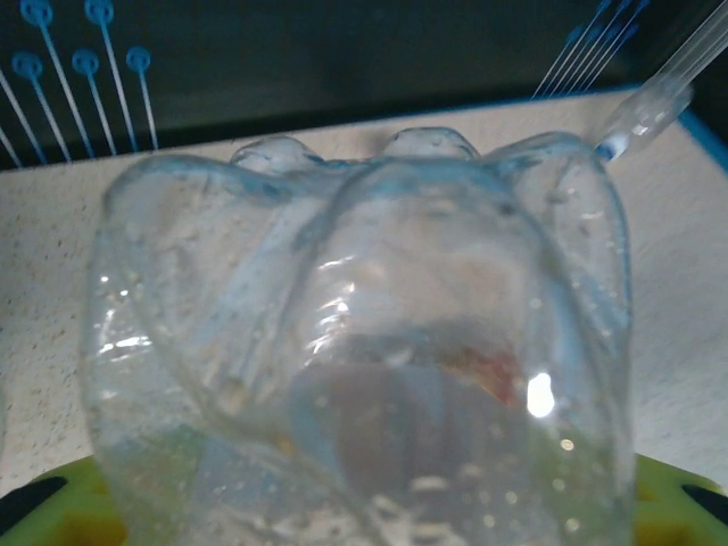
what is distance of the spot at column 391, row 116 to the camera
0.524 meters
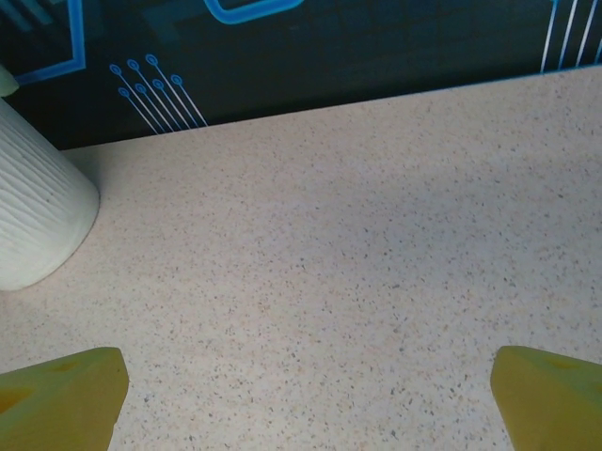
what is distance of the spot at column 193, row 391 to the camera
0.371 meters
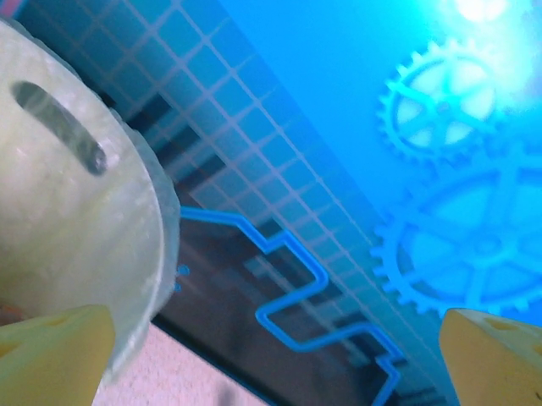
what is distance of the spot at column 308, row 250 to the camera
0.445 meters
